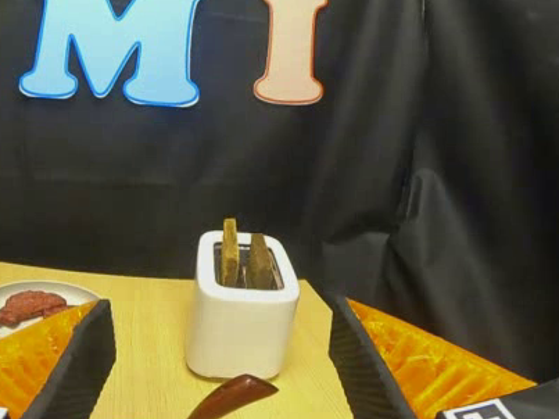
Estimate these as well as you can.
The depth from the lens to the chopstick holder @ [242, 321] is 50 cm.
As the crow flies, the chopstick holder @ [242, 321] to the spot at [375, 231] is 66 cm.
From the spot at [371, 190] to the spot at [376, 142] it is 13 cm.
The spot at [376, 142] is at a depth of 105 cm.
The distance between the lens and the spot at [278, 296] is 50 cm.
